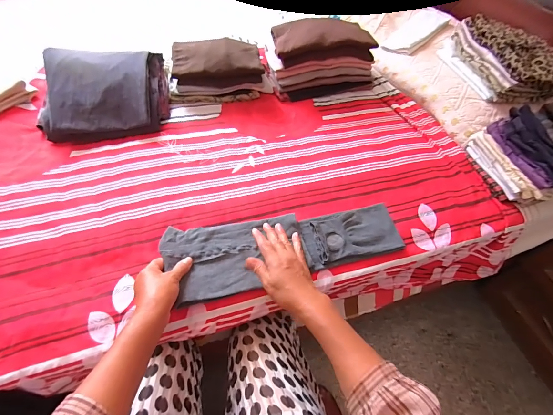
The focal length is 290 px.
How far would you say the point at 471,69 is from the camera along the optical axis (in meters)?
0.777

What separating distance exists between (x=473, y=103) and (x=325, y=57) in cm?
39.8

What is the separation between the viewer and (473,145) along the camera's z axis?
0.700m

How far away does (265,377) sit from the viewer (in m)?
0.465

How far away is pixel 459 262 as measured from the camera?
69.0 cm

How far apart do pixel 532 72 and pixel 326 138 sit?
479 mm

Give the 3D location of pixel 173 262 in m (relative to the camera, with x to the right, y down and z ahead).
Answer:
(-0.175, 0.093, 0.500)

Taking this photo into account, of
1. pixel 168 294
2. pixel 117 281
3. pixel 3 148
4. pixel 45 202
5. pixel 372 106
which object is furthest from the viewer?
pixel 372 106

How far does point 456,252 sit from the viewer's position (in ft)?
2.165

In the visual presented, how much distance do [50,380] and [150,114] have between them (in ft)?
1.787

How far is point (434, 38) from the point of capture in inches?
36.77

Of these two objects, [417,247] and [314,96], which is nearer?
[417,247]

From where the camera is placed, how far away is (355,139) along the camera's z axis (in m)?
0.740

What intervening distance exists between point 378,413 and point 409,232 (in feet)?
1.181

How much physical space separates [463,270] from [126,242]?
2.450 feet

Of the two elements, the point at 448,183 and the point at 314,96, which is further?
the point at 314,96

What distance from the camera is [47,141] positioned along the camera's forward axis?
670 mm

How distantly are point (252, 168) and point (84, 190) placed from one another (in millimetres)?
346

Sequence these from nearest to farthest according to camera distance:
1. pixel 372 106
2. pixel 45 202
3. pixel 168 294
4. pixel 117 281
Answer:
pixel 168 294
pixel 117 281
pixel 45 202
pixel 372 106

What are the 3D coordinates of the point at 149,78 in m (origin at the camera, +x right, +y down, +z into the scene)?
(-0.312, -0.316, 0.722)

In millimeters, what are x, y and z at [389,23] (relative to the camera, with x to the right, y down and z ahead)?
(387, -632, 1008)

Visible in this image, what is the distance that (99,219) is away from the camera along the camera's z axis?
0.557 metres

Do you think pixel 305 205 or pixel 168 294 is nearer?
pixel 168 294
